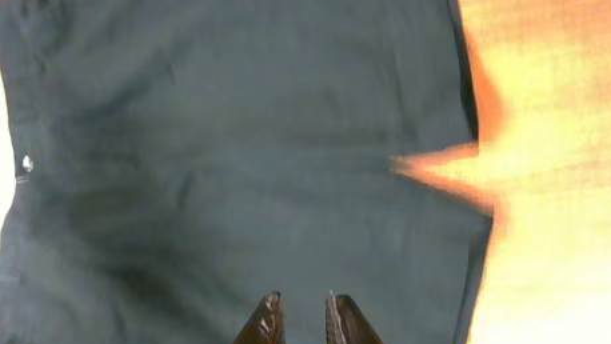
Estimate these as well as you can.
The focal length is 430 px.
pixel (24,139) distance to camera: 20.1 in
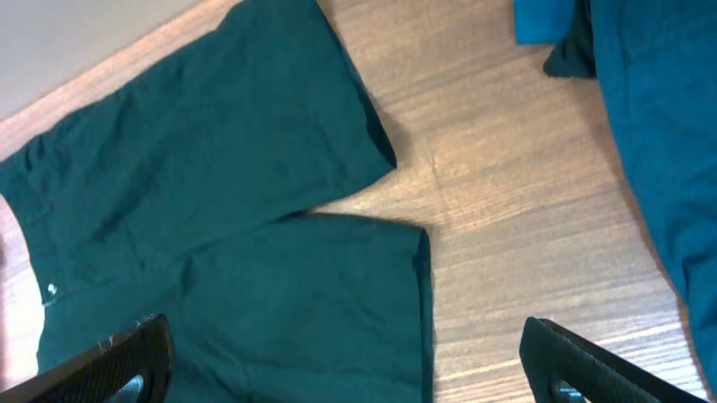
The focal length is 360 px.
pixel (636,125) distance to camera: 11.6 in
